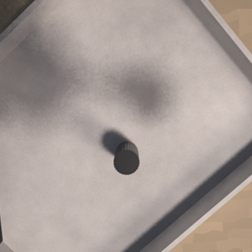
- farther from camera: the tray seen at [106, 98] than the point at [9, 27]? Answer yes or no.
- yes
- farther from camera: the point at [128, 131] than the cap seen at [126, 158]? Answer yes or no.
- yes
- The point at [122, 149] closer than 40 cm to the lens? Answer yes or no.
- yes
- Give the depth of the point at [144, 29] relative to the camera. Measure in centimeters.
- 18.6 cm
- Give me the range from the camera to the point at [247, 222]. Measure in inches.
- 8.2 in
